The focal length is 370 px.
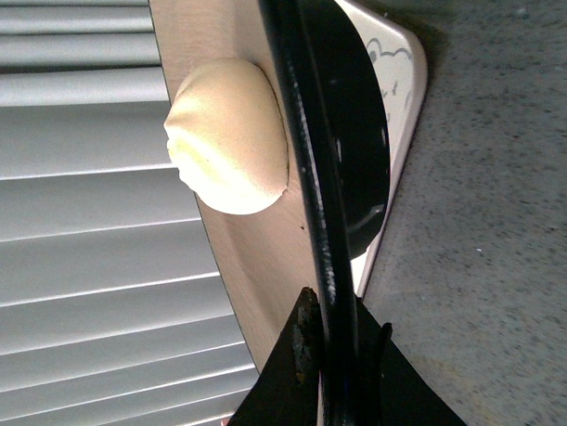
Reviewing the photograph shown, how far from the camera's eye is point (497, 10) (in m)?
0.177

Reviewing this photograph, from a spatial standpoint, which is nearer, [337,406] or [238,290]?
[337,406]

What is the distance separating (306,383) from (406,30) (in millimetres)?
249

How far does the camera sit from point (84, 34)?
0.474m

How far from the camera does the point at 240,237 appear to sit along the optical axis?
216mm

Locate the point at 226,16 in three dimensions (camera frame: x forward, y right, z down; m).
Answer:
(0.157, -0.024, -0.084)

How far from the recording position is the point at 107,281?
0.695 m

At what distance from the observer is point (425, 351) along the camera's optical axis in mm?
270

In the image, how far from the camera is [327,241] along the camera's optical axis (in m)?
0.064

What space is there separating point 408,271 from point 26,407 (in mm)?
1033

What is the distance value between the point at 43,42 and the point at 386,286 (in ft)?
1.691

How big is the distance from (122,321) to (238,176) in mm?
762

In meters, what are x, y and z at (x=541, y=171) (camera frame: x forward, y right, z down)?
(0.162, 0.115, -0.019)

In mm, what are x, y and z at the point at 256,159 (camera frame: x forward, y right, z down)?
(140, -10, -20)

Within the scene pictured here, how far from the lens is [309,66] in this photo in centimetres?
5.9

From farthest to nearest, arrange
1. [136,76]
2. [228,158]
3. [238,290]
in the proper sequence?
[136,76], [238,290], [228,158]

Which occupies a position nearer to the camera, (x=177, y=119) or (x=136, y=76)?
(x=177, y=119)

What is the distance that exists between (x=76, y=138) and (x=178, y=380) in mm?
752

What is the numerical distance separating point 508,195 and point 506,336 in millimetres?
75

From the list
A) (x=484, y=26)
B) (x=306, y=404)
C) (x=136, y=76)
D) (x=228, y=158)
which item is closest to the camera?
(x=306, y=404)

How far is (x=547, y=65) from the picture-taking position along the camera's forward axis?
155mm

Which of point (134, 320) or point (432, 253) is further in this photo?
point (134, 320)

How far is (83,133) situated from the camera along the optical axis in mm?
523
